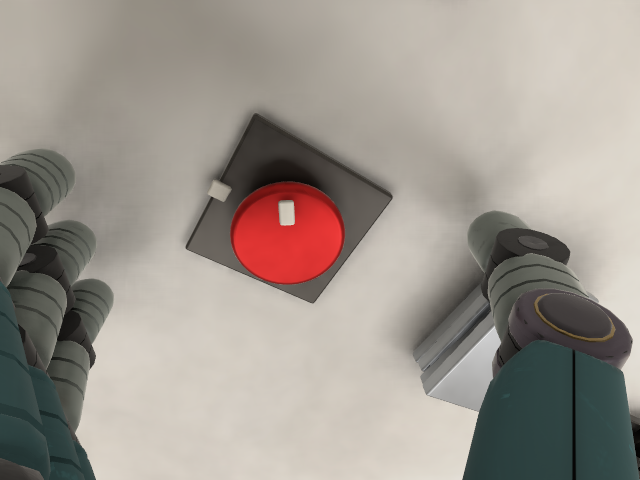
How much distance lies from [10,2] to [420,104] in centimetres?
19.5

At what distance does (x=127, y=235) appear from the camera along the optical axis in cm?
22.2

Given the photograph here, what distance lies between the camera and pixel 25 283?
14.1 cm

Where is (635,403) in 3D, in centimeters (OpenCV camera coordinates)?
(30.2, 15.6, 35.4)

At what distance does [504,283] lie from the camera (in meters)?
0.156

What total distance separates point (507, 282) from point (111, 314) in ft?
0.789

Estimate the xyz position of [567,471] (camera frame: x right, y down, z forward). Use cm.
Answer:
(5.3, 5.0, 8.0)

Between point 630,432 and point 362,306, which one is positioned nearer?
point 630,432

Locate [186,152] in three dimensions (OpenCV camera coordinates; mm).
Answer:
(-72, -47, 200)

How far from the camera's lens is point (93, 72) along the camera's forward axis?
0.178 m

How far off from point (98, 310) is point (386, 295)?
0.177 metres

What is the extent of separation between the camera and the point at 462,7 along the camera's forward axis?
0.583 ft

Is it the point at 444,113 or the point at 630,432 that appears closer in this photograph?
the point at 630,432

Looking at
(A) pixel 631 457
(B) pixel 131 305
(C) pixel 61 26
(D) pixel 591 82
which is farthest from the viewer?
(B) pixel 131 305

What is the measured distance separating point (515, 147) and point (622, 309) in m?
0.179

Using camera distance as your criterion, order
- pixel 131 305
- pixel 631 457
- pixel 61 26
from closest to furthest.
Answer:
pixel 631 457, pixel 61 26, pixel 131 305

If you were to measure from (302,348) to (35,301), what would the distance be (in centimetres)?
18.1

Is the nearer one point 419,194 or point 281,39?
point 281,39

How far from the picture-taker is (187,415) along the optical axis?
307mm

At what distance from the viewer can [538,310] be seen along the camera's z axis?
12.6 centimetres

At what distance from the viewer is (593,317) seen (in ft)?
0.393

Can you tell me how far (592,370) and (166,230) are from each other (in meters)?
0.210

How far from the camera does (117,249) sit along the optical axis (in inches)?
8.89
